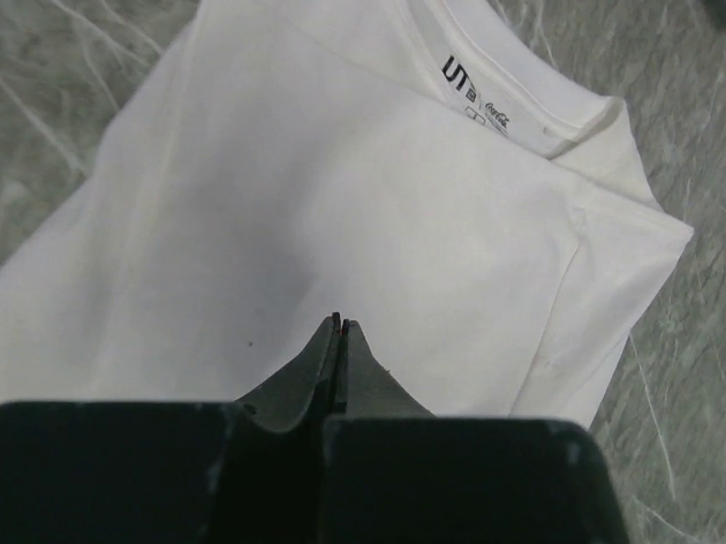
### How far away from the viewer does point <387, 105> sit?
Approximately 198 mm

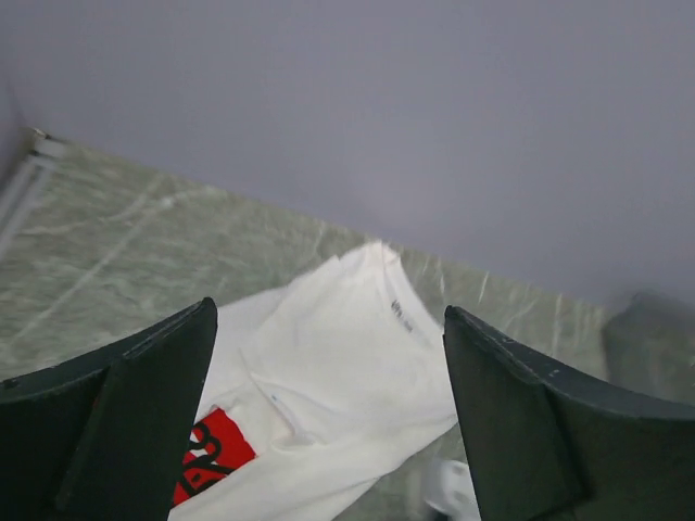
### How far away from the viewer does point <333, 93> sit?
Approximately 439 mm

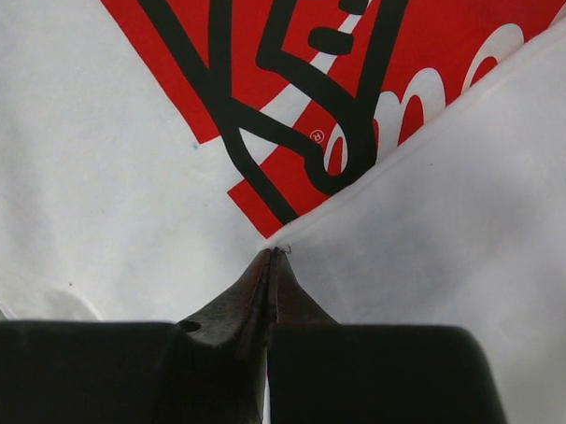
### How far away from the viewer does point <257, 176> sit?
Approximately 136 mm

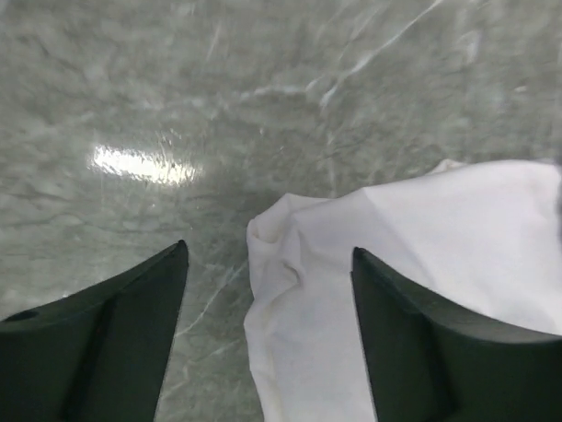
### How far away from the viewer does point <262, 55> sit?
Approximately 273 mm

